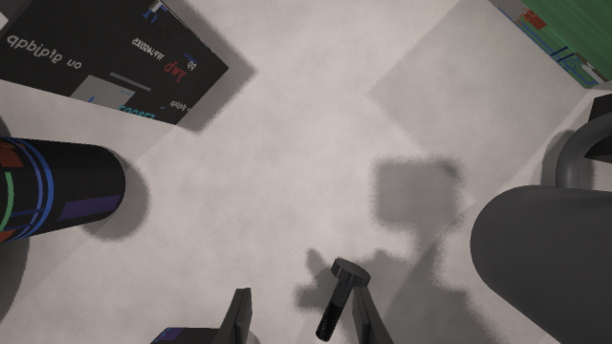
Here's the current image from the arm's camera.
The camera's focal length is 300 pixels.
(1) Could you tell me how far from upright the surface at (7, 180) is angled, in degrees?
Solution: 0
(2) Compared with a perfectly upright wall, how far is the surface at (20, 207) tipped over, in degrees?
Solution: 0
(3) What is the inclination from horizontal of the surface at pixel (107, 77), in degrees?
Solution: 90
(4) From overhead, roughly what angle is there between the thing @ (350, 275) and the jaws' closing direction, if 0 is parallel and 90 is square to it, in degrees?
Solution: 66
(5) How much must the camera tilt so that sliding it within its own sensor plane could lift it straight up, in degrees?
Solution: 85
